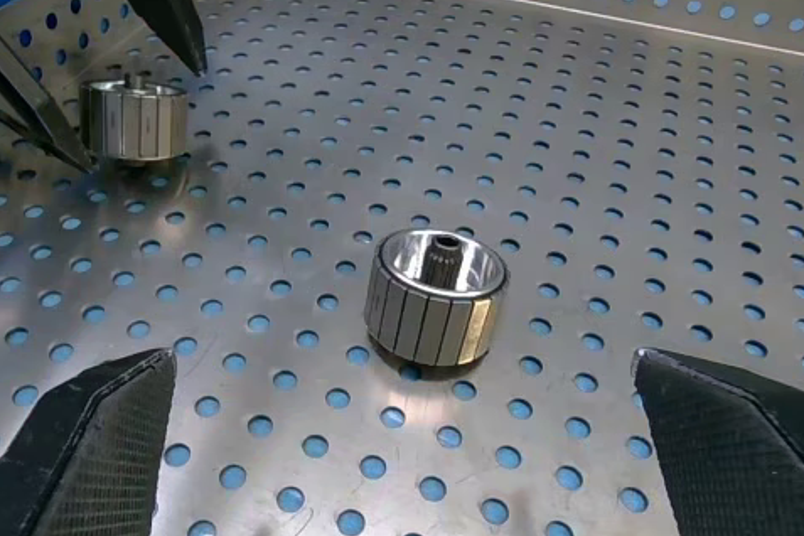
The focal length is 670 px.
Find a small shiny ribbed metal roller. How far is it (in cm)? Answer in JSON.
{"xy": [437, 289], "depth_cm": 16.7}
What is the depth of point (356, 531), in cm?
15.3
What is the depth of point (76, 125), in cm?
25.7
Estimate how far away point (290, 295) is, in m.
0.199
